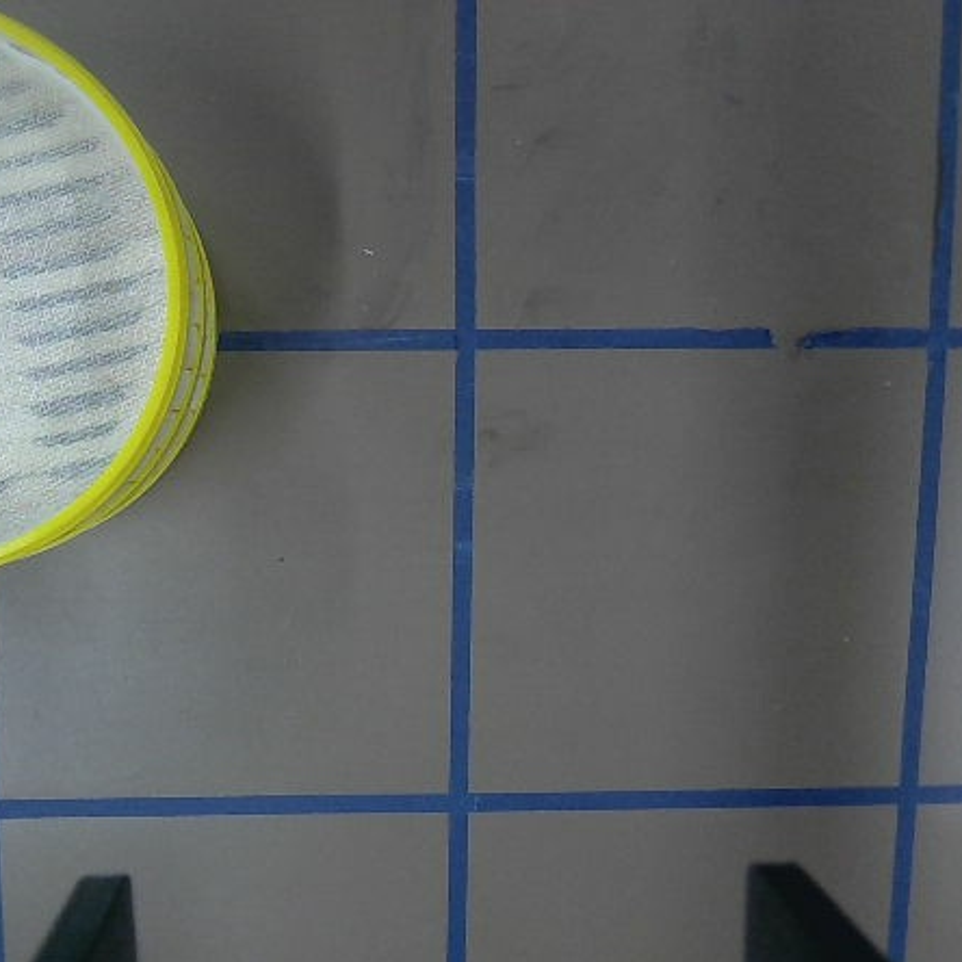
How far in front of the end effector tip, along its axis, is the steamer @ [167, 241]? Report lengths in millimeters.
220 millimeters.
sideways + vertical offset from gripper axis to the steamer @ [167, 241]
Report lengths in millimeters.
82 millimeters left and 141 millimeters up.
